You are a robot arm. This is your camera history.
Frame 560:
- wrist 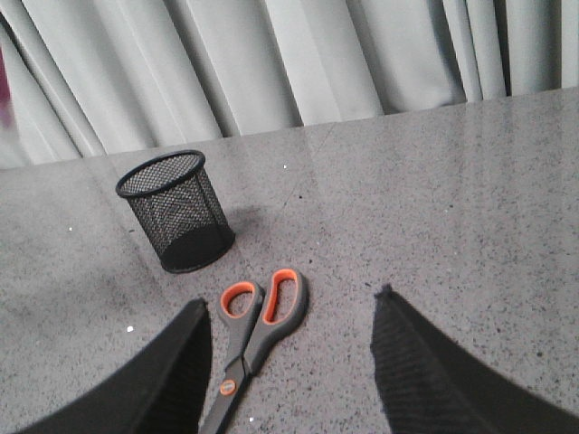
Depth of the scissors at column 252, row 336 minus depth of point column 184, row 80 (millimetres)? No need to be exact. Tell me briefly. Around -402 millimeters, I think.
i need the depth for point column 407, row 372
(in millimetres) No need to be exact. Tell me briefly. Maybe 88 millimeters.
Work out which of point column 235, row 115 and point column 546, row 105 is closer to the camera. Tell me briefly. Pretty sure it's point column 546, row 105.
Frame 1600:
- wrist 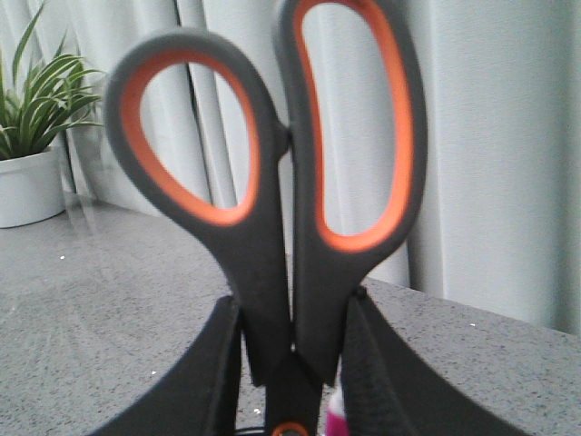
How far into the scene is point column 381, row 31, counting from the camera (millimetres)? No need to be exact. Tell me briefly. That's 95 millimeters.
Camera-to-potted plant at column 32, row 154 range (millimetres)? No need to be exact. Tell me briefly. Roughly 883 millimeters.
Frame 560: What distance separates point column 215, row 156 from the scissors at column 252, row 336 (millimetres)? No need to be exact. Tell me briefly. Estimated: 431 millimeters.
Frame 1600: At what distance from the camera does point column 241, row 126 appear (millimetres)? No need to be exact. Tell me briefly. About 563 millimeters from the camera.
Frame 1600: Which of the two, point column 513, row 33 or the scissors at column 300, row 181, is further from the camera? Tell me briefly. It would be point column 513, row 33.
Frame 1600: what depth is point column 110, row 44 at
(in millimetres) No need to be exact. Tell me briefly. The camera is 754 millimeters from point column 110, row 44.
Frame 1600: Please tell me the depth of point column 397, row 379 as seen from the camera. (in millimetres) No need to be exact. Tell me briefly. It's about 74 millimeters away.
